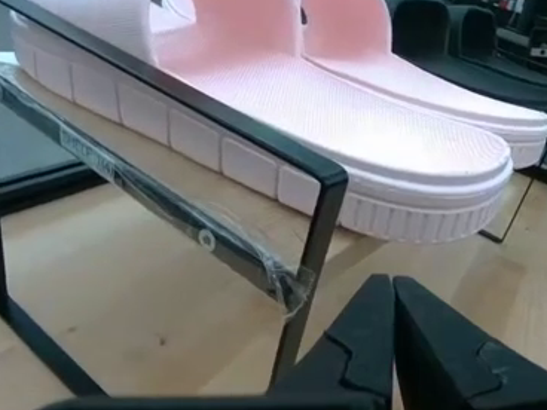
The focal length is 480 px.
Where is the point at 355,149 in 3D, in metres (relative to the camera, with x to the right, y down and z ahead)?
(0.027, -0.018, 0.155)

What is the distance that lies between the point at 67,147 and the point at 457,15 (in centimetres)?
32.7

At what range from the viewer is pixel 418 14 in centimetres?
34.4

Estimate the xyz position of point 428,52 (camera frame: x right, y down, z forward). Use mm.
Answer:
(120, -118, 360)

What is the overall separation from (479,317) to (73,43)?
13.37 inches

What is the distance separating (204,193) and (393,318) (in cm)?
10.3

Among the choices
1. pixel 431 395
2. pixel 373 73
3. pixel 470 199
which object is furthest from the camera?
pixel 373 73

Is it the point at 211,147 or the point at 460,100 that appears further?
the point at 460,100

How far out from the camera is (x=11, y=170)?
0.410 metres

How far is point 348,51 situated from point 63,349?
23.9 centimetres

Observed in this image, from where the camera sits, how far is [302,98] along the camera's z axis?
0.635ft

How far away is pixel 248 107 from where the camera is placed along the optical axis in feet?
0.572

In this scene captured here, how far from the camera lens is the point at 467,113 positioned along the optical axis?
8.30 inches

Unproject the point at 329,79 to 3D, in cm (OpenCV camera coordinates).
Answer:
(2.7, -5.9, 22.5)

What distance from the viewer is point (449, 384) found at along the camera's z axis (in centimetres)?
6.2

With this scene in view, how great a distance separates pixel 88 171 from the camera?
1.467ft

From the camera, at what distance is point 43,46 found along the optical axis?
213mm

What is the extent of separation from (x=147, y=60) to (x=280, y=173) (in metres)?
0.066

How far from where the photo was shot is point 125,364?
0.950ft

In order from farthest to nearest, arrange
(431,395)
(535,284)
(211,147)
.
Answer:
(535,284) > (211,147) > (431,395)

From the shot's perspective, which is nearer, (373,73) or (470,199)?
(470,199)
